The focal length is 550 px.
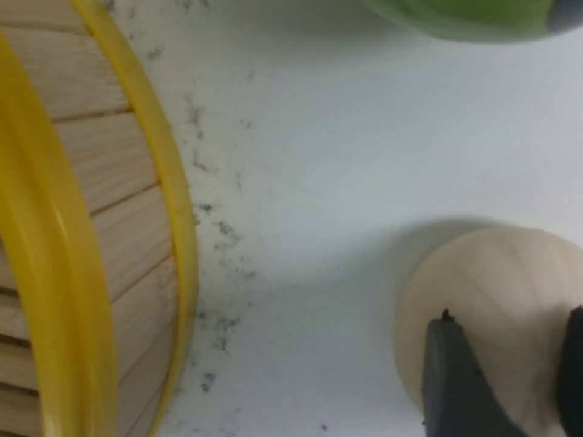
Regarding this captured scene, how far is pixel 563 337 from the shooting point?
0.117 meters

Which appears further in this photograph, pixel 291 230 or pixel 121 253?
pixel 291 230

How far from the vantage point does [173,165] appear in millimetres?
145

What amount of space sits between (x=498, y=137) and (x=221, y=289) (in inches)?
3.33

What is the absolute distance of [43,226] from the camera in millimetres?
92

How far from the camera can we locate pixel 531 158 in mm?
135

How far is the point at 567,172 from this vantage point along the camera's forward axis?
0.135m

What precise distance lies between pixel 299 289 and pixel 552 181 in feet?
0.232

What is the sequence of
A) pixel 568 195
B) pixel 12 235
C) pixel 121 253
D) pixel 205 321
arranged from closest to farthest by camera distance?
pixel 12 235 < pixel 121 253 < pixel 568 195 < pixel 205 321

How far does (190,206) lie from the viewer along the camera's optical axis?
0.153 meters

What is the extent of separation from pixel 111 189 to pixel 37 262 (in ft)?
0.091

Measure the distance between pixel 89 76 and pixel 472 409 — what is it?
9.9 centimetres

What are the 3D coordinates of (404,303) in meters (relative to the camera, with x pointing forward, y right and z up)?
(0.139, 0.029, -0.022)

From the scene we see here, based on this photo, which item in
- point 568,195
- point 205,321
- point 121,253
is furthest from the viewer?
point 205,321

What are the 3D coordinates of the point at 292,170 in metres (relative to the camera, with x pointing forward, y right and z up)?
(0.147, 0.000, 0.013)

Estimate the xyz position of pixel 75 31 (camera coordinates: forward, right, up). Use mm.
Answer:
(121, -47, 41)

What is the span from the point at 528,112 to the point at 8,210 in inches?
4.48

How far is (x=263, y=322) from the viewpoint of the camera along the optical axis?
159 millimetres

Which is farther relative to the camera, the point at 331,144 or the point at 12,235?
the point at 331,144

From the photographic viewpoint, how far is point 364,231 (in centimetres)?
14.7

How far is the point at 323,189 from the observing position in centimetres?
14.7

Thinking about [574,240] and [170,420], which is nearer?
[574,240]

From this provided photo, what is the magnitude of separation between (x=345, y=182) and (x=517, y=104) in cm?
4.5
